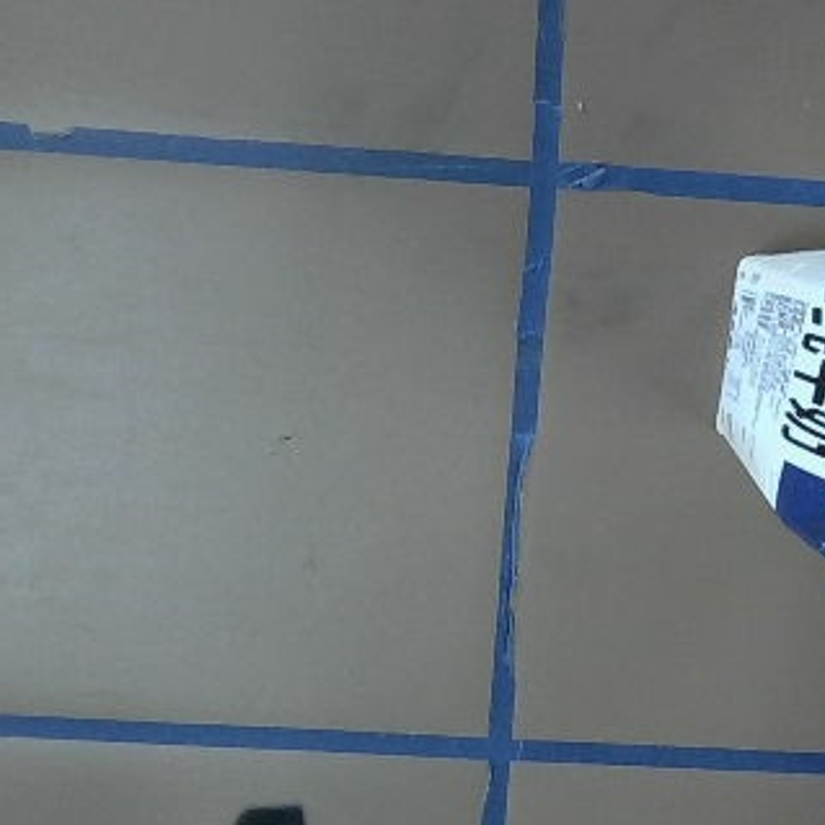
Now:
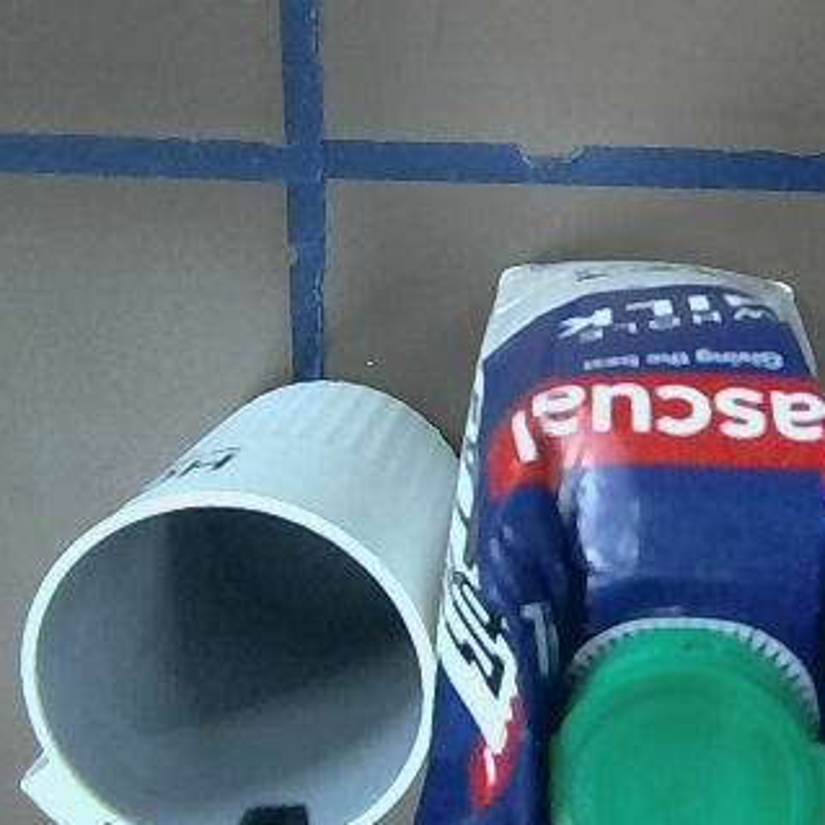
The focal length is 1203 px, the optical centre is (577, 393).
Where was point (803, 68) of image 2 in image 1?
[219, 83]
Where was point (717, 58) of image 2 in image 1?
[161, 73]
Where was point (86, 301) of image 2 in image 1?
out of view
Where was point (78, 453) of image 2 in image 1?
out of view
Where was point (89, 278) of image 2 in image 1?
out of view
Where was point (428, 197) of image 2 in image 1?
out of view
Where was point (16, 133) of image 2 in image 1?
out of view
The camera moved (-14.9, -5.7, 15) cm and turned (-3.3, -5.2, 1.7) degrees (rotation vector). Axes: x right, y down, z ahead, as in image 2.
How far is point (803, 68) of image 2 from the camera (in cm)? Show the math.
Same point in image 1: (219, 83)
Lens distortion: small
With the camera's turn undone = (219, 83) rotated by (3.3, 5.2, -1.7) degrees = (320, 25)
Parallax in x = 320 - 803 = -483 px
Pixels from centre = 320 - 577 = -257 px
Depth = (focal length * move right - pixels from centre * move ahead) / parallax = (1203 * (-14.9) - (-257) * 15) / (-483) = (-17924.7 - (-3855)) / (-483) = -14069.7 / (-483) = 29.1 cm
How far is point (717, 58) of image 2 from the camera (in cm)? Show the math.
Same point in image 1: (161, 73)
Lens distortion: small
With the camera's turn undone = (161, 73) rotated by (3.3, 5.2, -1.7) degrees = (264, 18)
Parallax in x = 264 - 717 = -453 px
Pixels from centre = 264 - 577 = -313 px
Depth = (focal length * move right - pixels from centre * move ahead) / parallax = (1203 * (-14.9) - (-313) * 15) / (-453) = (-17924.7 - (-4695)) / (-453) = -13229.7 / (-453) = 29.2 cm
